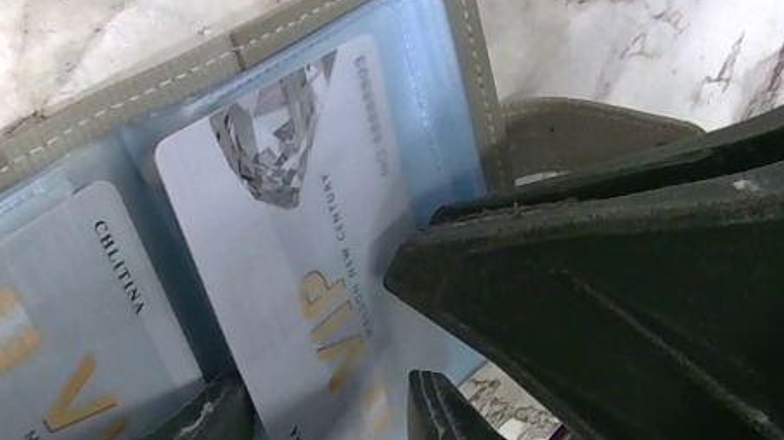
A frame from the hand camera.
What's the sideways correction so the jaws line up with the silvery-white VIP card near column 26, row 366 (centimeters)? Use a full sentence.
Compared with the fingertips, the silvery-white VIP card near column 26, row 366 sits off to the side by 4.4 cm to the left.

